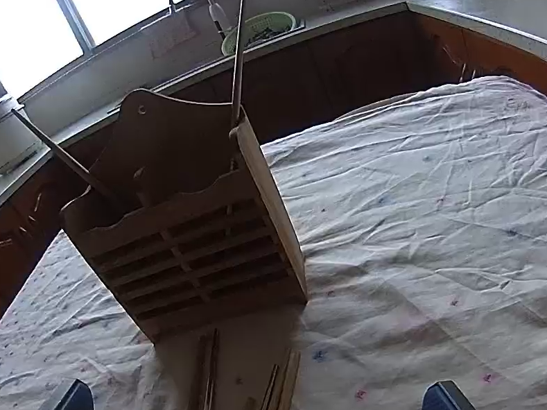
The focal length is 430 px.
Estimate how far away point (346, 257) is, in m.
0.336
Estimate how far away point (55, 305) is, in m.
0.486
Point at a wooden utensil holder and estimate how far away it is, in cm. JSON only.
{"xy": [205, 245], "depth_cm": 29.2}
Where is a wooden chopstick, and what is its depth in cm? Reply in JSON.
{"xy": [286, 392], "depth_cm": 25.5}
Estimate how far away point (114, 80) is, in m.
1.869
